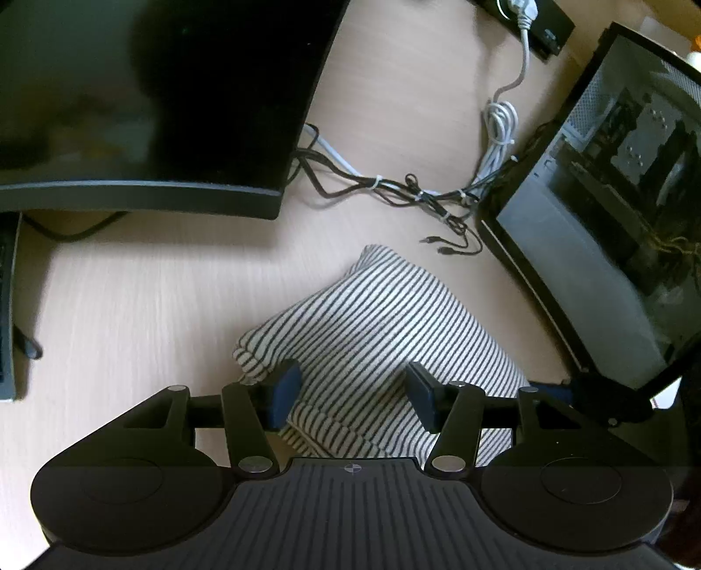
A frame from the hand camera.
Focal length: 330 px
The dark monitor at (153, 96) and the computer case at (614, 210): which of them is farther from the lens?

The computer case.

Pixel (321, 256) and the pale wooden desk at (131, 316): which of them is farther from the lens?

Pixel (321, 256).

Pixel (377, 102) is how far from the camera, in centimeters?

About 33.9 centimeters.

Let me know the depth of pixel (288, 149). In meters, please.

About 0.143 meters.

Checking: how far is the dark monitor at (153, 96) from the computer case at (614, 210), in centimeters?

About 44.2 centimeters.

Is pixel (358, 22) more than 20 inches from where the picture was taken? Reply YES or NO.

NO.

